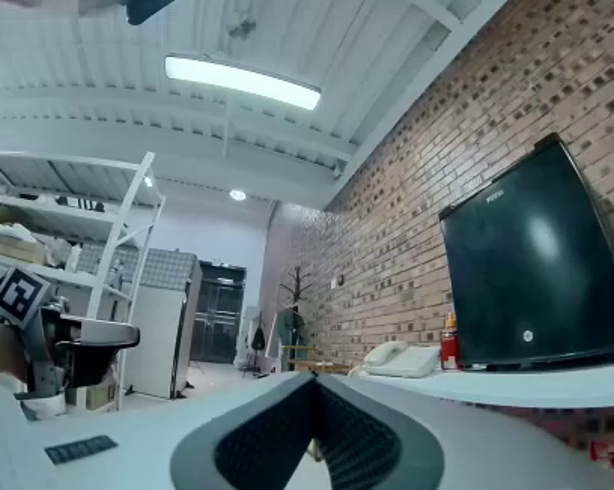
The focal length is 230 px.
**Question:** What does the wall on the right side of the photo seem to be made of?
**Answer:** Brick

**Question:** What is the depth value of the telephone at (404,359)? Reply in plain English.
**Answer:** Measured from the camera, the telephone at (404,359) is 0.55 metres away.

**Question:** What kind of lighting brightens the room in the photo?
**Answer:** Bright white ceiling lights

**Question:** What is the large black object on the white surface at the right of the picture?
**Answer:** It looks like a mini fridge.

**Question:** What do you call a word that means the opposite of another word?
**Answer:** An antonym

